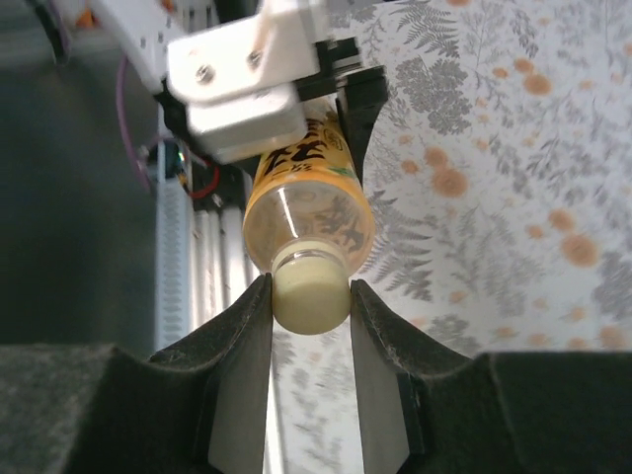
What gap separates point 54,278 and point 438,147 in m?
0.536

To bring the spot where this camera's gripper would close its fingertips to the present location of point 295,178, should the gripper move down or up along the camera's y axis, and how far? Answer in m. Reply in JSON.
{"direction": "up", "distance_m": 0.043}

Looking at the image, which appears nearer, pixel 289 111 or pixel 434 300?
pixel 289 111

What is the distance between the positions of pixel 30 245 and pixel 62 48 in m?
0.355

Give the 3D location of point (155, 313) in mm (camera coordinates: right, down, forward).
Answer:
(-196, 94, 467)

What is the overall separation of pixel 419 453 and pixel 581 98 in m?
0.655

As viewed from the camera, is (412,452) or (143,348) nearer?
(412,452)

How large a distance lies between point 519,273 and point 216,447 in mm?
467

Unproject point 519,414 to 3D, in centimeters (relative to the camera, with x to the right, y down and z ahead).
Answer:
(1.8, 1.6, 3.4)

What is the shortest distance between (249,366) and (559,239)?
49.0cm

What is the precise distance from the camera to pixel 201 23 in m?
0.666

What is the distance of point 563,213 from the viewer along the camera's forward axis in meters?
0.484

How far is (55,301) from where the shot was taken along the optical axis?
1.578 feet

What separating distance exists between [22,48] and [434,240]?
76.4cm

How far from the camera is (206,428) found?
0.061 meters

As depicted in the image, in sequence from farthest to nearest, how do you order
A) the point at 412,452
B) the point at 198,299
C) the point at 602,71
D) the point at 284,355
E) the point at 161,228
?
the point at 602,71 > the point at 161,228 > the point at 198,299 > the point at 284,355 > the point at 412,452

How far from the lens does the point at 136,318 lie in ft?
1.530

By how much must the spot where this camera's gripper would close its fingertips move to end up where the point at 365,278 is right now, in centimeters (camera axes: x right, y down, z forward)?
(5.9, 3.3, 31.8)

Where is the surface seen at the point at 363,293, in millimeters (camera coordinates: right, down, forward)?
(15, 19, 124)

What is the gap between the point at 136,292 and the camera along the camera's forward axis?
18.86 inches

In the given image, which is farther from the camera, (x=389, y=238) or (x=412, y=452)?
(x=389, y=238)

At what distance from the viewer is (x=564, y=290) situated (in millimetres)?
446

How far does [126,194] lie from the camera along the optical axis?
53.9 centimetres

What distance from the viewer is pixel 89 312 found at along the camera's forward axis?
1.552 feet

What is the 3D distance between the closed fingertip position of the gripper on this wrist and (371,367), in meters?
0.059

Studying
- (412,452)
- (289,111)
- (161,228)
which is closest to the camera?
(412,452)

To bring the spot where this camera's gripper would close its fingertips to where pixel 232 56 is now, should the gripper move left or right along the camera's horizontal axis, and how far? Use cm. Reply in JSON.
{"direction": "left", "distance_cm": 3.0}
